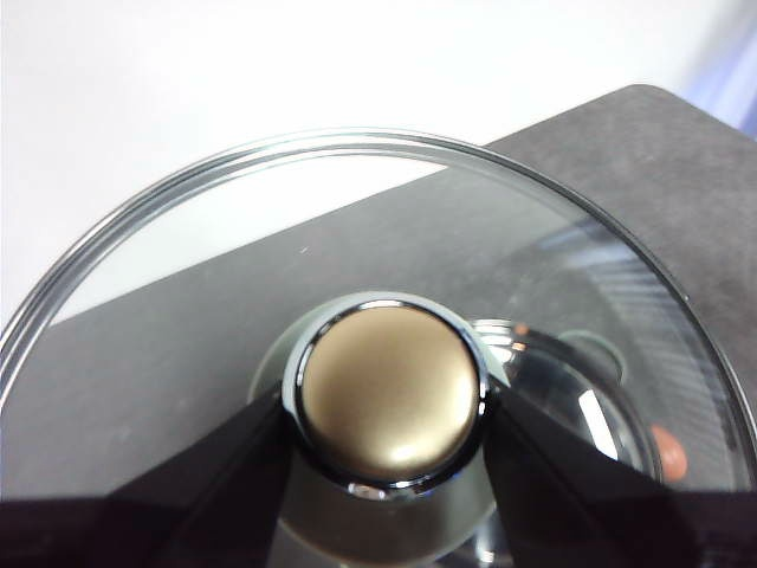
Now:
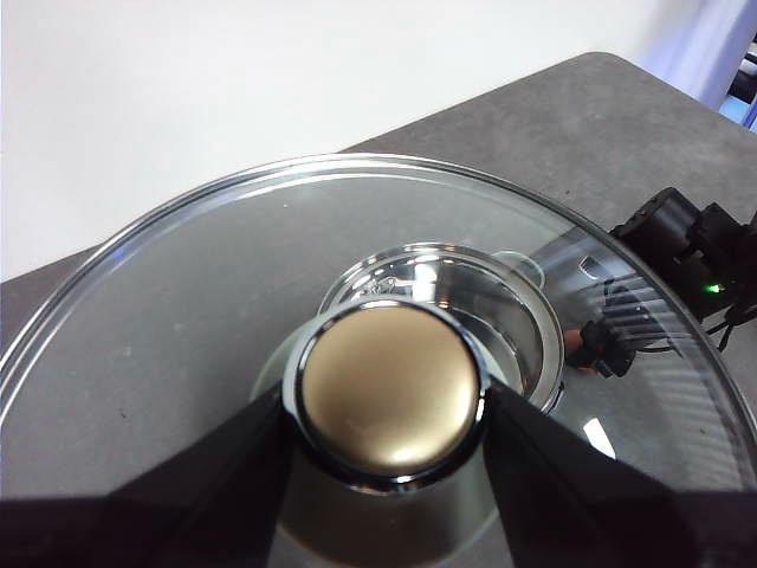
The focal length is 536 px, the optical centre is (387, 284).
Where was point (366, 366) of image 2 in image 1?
moved
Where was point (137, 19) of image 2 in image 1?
[141, 57]
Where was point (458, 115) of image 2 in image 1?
[494, 155]
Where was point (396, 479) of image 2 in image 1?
moved
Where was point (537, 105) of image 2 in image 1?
[581, 145]
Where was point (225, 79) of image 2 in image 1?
[241, 123]
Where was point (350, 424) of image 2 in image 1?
moved
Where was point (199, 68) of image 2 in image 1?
[211, 111]
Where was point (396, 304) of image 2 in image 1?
moved
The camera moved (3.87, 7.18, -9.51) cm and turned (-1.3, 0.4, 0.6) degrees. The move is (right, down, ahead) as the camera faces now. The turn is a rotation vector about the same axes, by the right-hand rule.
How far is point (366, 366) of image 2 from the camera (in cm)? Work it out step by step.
Same point in image 1: it moved, so can't triangulate
Estimated depth ≈ 11.1 cm
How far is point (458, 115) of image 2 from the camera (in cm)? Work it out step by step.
Same point in image 1: (494, 155)
Lens distortion: small
Corrected for the turn = (494, 155) rotated by (1.3, -0.4, -0.6) degrees = (489, 141)
Disparity in x = 489 − 458 = 31 px
Pixels from centre = 489 − 387 = 102 px
Depth = (focal length × move right − pixels from centre × move ahead) / disparity = (536 × 3.87 − 102 × (-9.51)) / 31 = (2074.32 − (-970.02)) / 31 = 3044.34 / 31 = 98.2 cm
